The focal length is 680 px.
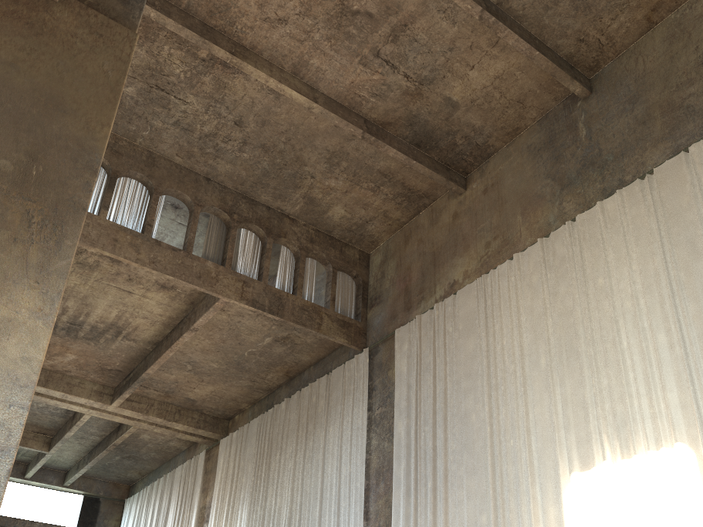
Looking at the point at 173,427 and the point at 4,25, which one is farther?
the point at 173,427

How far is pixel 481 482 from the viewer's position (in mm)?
10632

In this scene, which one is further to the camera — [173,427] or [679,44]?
[173,427]

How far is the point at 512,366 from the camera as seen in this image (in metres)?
11.1

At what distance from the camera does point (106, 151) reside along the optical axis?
14.0 meters

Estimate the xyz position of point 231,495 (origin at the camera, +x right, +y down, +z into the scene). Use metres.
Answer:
(-3.39, 6.49, 18.40)

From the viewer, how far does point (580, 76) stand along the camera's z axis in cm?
1247

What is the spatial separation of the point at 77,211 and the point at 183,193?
974 cm

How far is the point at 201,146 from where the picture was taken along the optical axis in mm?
14493

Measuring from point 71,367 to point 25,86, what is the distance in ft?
47.6

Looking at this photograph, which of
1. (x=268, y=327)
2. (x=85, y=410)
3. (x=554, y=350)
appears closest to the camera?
(x=554, y=350)

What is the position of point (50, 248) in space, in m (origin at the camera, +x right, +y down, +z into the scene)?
(-2.09, -0.09, 4.80)

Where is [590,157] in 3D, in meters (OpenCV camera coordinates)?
(4.08, -1.79, 11.84)

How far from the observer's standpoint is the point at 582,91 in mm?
12445

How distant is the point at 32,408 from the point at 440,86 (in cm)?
1584

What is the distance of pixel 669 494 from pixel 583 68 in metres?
7.71

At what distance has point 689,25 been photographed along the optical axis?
11156mm

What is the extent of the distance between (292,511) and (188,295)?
18.1 ft

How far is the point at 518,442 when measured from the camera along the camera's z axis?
1032 centimetres

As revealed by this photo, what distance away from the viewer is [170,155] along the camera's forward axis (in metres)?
14.7

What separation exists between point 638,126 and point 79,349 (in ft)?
45.3

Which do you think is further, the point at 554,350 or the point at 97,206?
the point at 97,206

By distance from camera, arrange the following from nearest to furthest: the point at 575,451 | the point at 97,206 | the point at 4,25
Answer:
the point at 4,25 < the point at 575,451 < the point at 97,206
